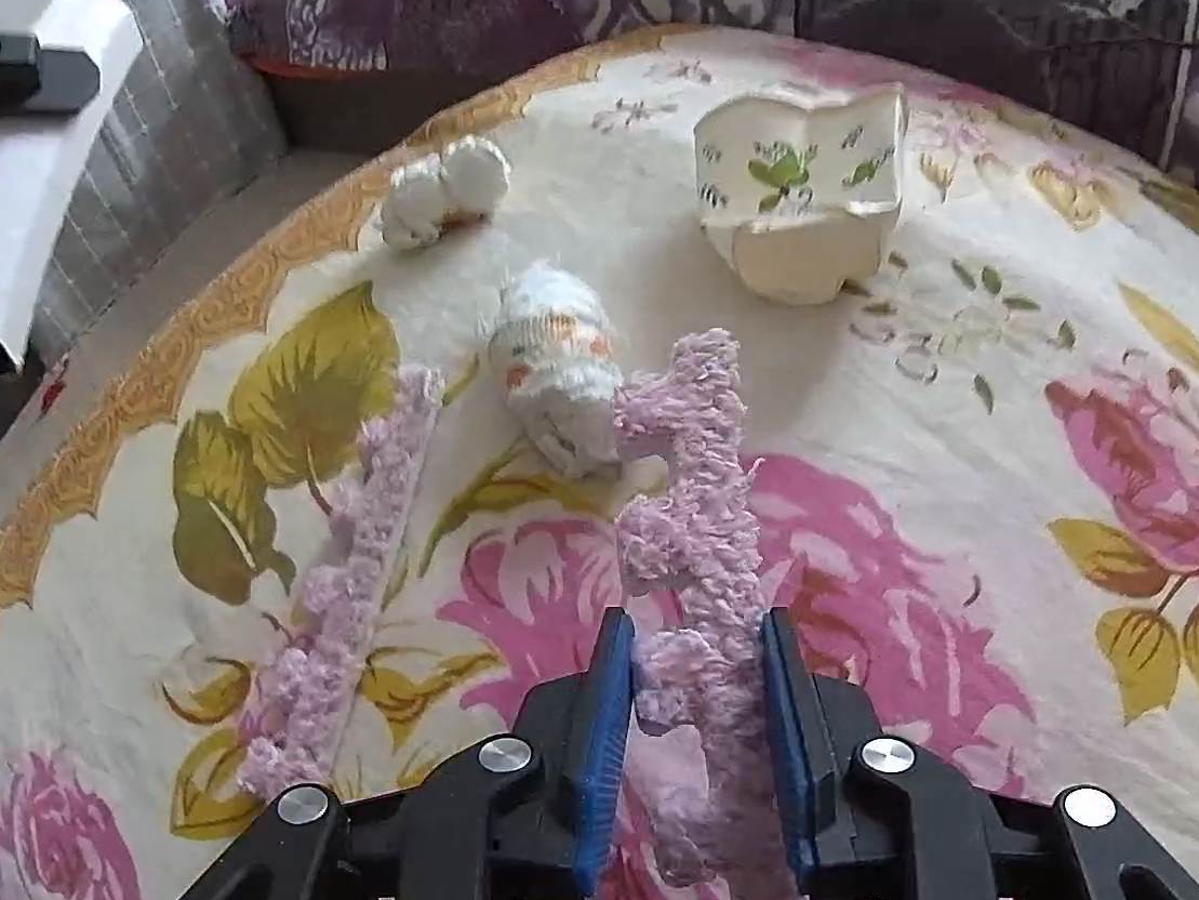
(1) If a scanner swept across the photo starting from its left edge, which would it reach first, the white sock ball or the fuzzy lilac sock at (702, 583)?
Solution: The white sock ball.
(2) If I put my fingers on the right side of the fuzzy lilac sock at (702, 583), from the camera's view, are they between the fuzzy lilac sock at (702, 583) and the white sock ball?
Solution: No.
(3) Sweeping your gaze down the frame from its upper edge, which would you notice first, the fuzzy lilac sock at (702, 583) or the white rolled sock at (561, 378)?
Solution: The white rolled sock.
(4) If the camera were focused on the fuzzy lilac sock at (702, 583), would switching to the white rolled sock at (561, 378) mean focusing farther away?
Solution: Yes.
